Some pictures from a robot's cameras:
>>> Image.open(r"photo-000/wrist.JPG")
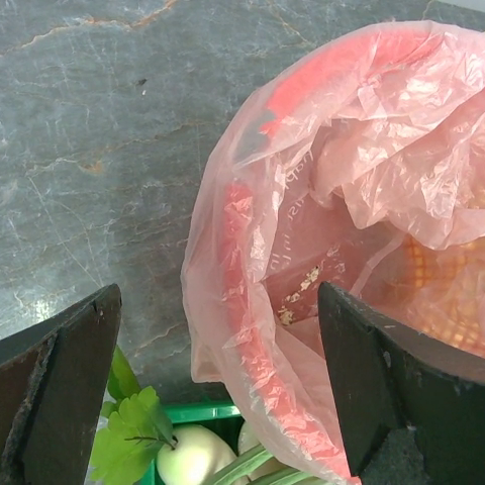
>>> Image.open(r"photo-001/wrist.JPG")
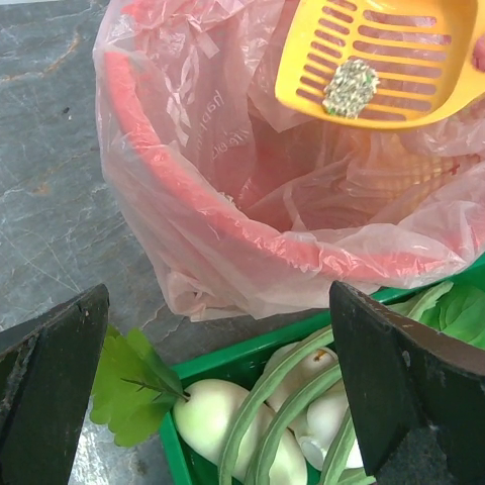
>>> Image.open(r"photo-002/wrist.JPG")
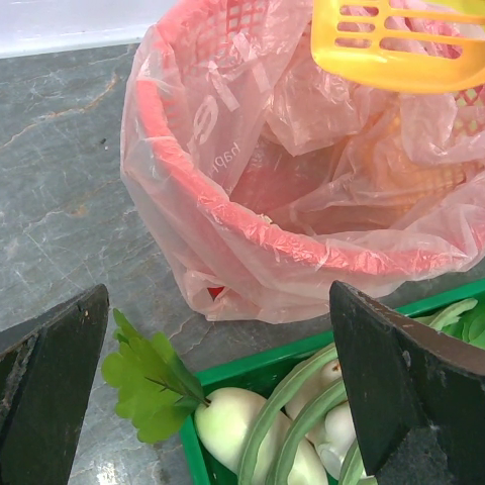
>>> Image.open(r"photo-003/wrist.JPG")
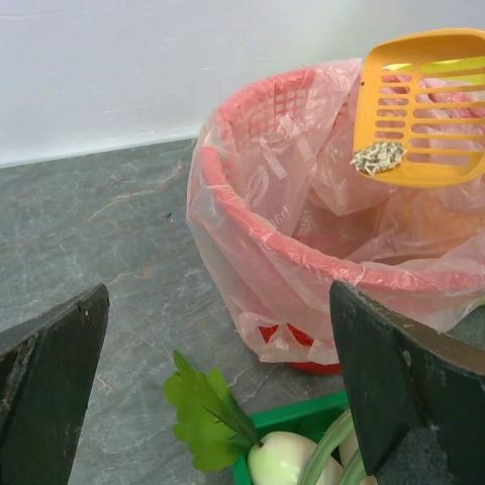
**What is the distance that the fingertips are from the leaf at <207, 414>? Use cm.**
Approx. 16.1 cm.

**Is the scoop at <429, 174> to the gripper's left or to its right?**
Right.

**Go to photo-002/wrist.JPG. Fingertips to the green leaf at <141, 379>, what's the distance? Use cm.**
Approx. 13.3 cm.

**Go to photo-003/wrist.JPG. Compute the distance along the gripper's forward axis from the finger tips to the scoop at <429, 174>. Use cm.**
Approx. 14.0 cm.

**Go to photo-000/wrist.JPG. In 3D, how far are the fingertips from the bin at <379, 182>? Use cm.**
Approx. 16.8 cm.

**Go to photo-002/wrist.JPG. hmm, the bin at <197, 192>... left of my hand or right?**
Left.

